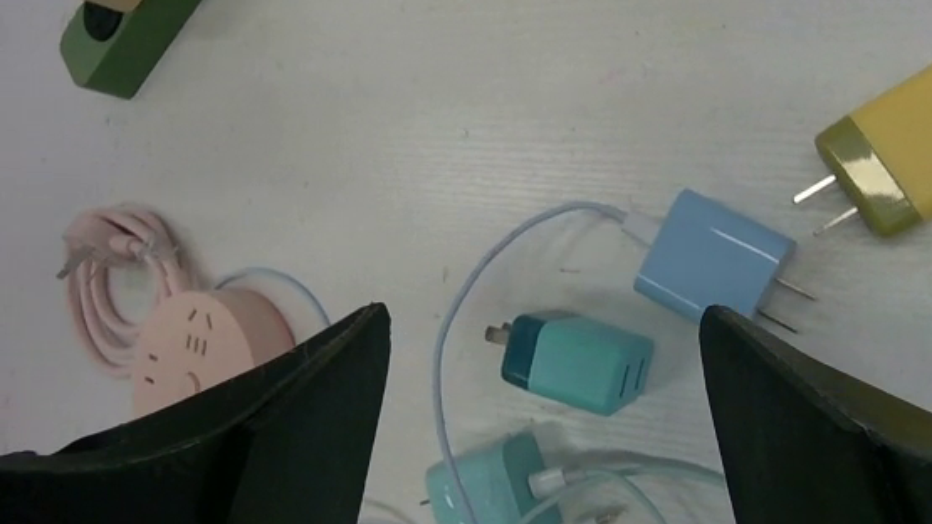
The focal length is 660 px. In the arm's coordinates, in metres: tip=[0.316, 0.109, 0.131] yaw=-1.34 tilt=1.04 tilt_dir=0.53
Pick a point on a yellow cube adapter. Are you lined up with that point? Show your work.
Yellow cube adapter: pixel (924, 146)
Where the gripper would land, going straight down: (668, 314)
Gap right in the picture ≈ 0.082 m
Gap up in the picture ≈ 0.052 m
Picture right, in the arm's axes = (cos(yaw), sin(yaw)) = (cos(-1.34), sin(-1.34)) = (0.229, -0.973)
Picture up, in the arm's axes = (-sin(yaw), cos(yaw)) = (0.973, 0.229)
Move = gap right × picture right + gap up × picture up = 0.082 × (0.229, -0.973) + 0.052 × (0.973, 0.229) = (0.069, -0.068) m
Target = tip + move = (0.316, 0.109) + (0.069, -0.068) = (0.385, 0.041) m
Length of the move = √(0.069² + (-0.068)²) = 0.097 m
Lined up (within 0.02 m)? 0.097 ≥ 0.02, so no
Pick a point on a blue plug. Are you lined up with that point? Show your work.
Blue plug: pixel (588, 365)
Where the gripper would land, going straight down: (668, 314)
Gap right in the picture ≈ -0.026 m
Gap up in the picture ≈ -0.018 m
Picture right, in the arm's axes = (cos(yaw), sin(yaw)) = (cos(-1.34), sin(-1.34)) = (0.229, -0.973)
Picture up, in the arm's axes = (-sin(yaw), cos(yaw)) = (0.973, 0.229)
Move = gap right × picture right + gap up × picture up = -0.026 × (0.229, -0.973) + (-0.018) × (0.973, 0.229) = (-0.023, 0.021) m
Target = tip + move = (0.316, 0.109) + (-0.023, 0.021) = (0.293, 0.130) m
Length of the move = √((-0.023)² + 0.021²) = 0.031 m
Lined up (within 0.02 m)? 0.031 ≥ 0.02, so no
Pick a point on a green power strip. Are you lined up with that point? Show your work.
Green power strip: pixel (113, 64)
Where the gripper would land, going straight down: (668, 314)
Gap right in the picture ≈ -0.338 m
Gap up in the picture ≈ 0.148 m
Picture right, in the arm's axes = (cos(yaw), sin(yaw)) = (cos(-1.34), sin(-1.34)) = (0.229, -0.973)
Picture up, in the arm's axes = (-sin(yaw), cos(yaw)) = (0.973, 0.229)
Move = gap right × picture right + gap up × picture up = -0.338 × (0.229, -0.973) + 0.148 × (0.973, 0.229) = (0.067, 0.363) m
Target = tip + move = (0.316, 0.109) + (0.067, 0.363) = (0.383, 0.472) m
Length of the move = √(0.067² + 0.363²) = 0.369 m
Lined up (within 0.02 m)? 0.369 ≥ 0.02, so no
